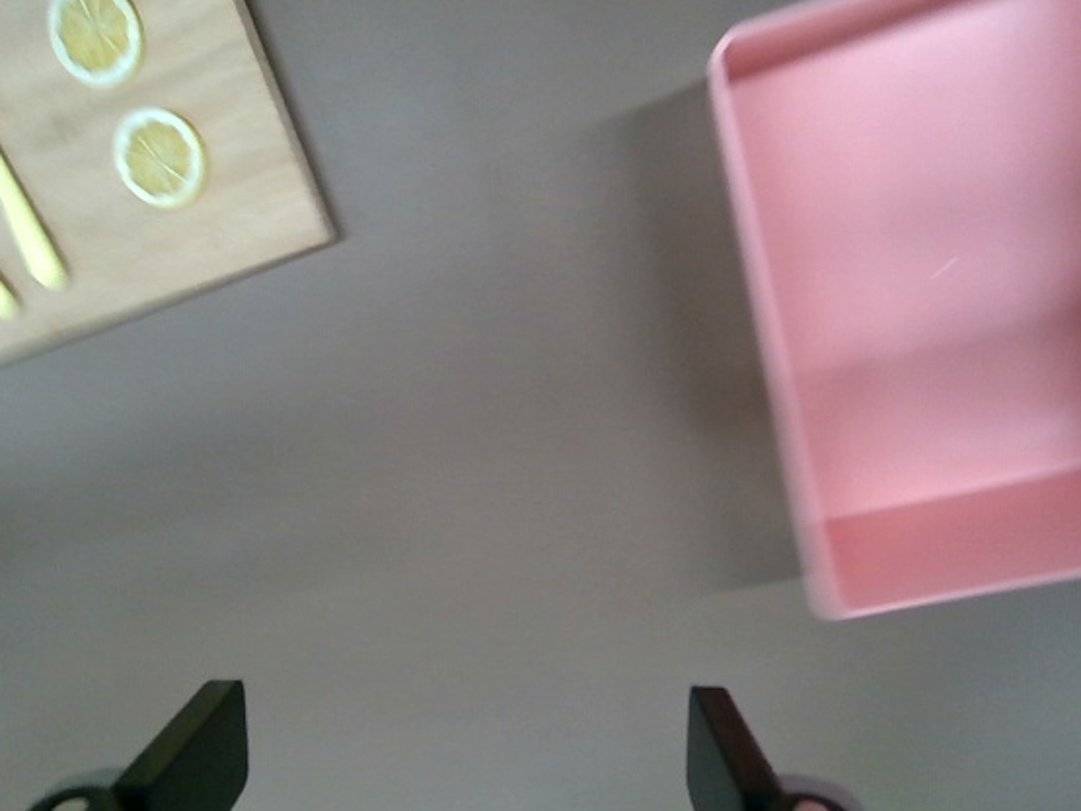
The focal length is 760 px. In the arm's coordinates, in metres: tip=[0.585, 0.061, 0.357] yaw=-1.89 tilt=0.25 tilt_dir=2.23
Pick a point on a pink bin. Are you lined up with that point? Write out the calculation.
Pink bin: at (931, 121)
Where the gripper would land: (576, 344)
Error right in the picture ≈ 0.204 m
Error up in the picture ≈ 0.135 m
Picture right, in the arm's axes = (cos(yaw), sin(yaw)) = (cos(-1.89), sin(-1.89)) = (-0.314, -0.949)
Picture up, in the arm's axes = (-sin(yaw), cos(yaw)) = (0.949, -0.314)
Move = error right × picture right + error up × picture up = 0.204 × (-0.314, -0.949) + 0.135 × (0.949, -0.314) = (0.064, -0.236) m
Goal = tip + move = (0.585, 0.061) + (0.064, -0.236) = (0.649, -0.175) m
Distance to move = √(0.064² + (-0.236)²) = 0.245 m
Lined up (within 0.02 m)? 0.245 ≥ 0.02, so no
